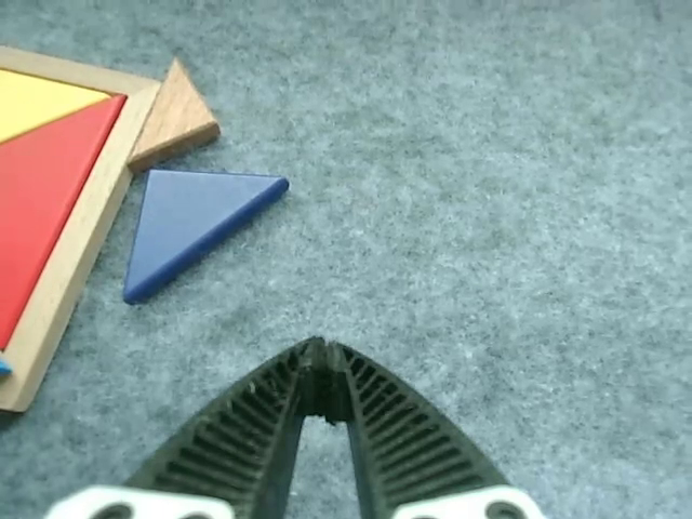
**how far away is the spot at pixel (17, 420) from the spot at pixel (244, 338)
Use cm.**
6.9cm

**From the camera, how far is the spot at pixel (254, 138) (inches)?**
7.3in

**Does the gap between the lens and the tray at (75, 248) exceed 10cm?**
Yes

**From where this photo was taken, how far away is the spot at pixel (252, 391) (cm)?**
10.2cm

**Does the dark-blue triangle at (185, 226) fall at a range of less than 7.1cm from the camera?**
No

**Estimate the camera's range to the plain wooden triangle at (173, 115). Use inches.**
6.9in

